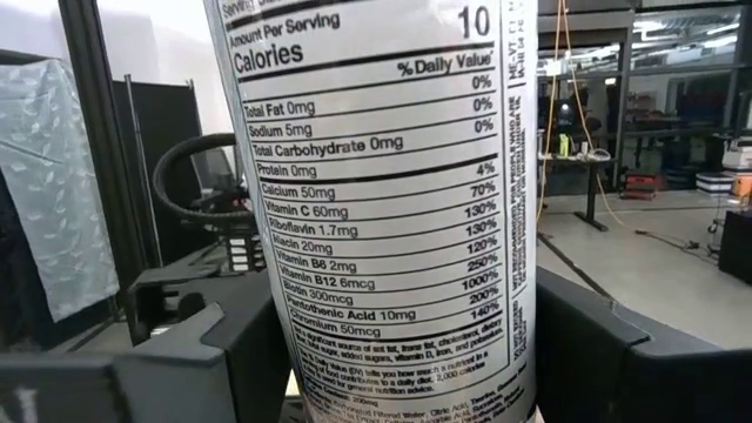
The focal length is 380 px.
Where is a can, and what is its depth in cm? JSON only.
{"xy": [380, 88], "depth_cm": 5.3}
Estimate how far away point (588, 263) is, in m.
3.23
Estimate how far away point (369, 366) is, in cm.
6.6
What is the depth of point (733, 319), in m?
2.31
